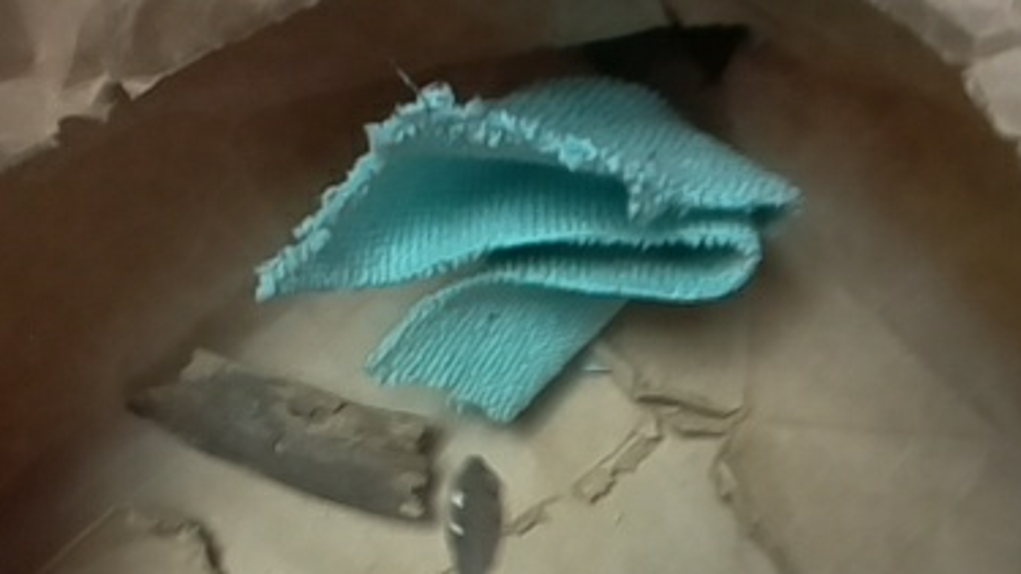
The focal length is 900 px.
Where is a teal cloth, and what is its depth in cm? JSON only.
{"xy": [575, 202], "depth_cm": 15.1}
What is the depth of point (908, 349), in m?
0.20
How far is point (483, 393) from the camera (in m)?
0.19
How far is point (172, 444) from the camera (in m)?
0.21
